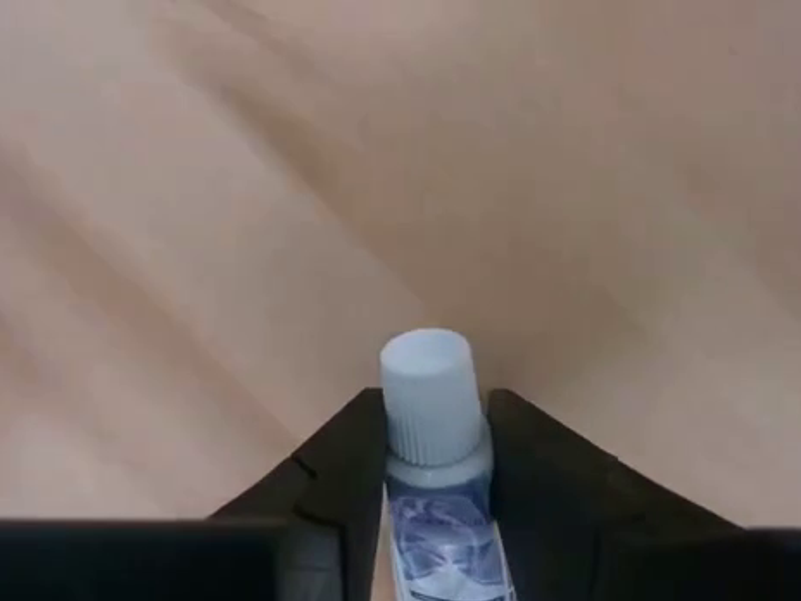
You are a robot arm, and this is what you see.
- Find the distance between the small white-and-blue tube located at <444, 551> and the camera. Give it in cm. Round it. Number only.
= 10
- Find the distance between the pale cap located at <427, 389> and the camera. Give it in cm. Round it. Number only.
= 9
